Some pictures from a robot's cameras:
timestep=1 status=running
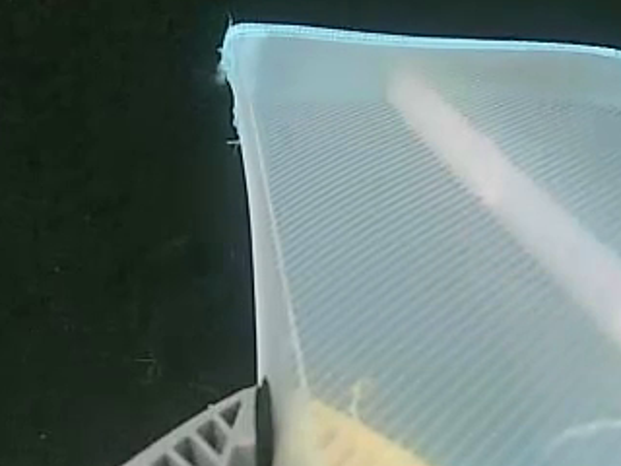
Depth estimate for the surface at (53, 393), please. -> 0.29 m
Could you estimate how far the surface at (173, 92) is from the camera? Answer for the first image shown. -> 0.31 m
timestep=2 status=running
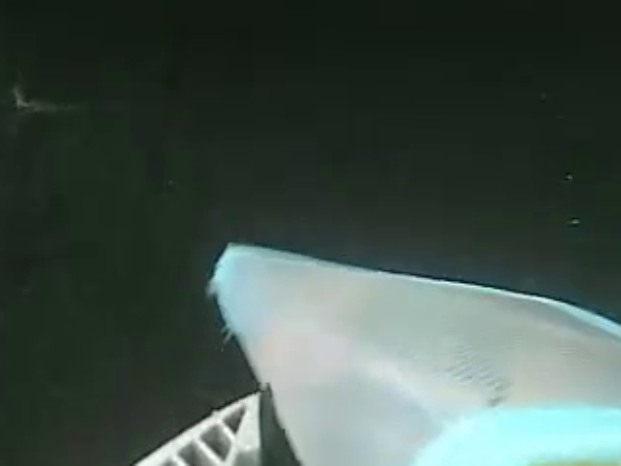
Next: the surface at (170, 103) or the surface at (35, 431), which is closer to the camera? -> the surface at (35, 431)
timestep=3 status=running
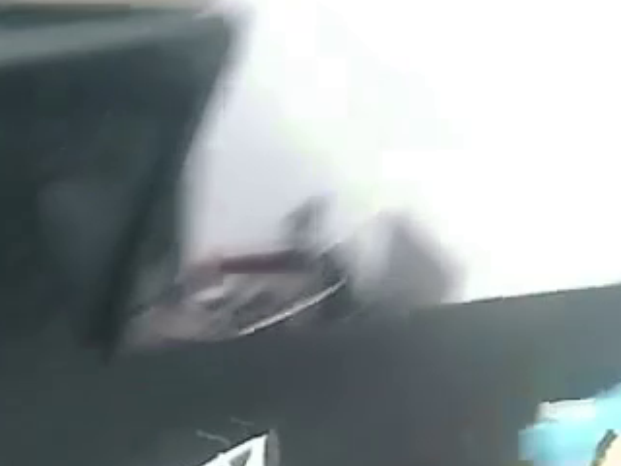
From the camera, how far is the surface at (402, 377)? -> 0.60 m
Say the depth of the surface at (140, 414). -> 0.55 m
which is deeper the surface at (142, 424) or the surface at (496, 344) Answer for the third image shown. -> the surface at (496, 344)
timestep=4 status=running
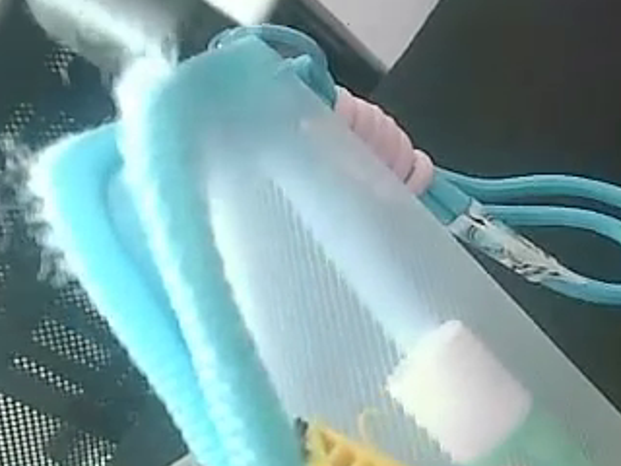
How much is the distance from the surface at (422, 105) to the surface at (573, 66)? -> 0.07 m
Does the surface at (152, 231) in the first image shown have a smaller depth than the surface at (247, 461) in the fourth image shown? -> no
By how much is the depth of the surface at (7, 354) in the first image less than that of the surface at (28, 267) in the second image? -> 0.05 m
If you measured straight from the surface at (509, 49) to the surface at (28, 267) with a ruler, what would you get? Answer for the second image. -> 0.22 m
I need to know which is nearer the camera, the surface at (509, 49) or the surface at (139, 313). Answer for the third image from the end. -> the surface at (139, 313)
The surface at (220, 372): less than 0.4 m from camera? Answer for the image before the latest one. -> no
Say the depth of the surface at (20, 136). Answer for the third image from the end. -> 0.37 m
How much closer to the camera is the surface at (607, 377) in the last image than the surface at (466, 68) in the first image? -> 0.04 m
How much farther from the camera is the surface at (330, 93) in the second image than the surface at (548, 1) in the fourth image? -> 0.05 m
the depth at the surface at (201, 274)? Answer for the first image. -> 0.30 m
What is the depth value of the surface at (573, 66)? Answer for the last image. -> 0.30 m
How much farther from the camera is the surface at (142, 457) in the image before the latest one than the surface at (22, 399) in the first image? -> 0.23 m
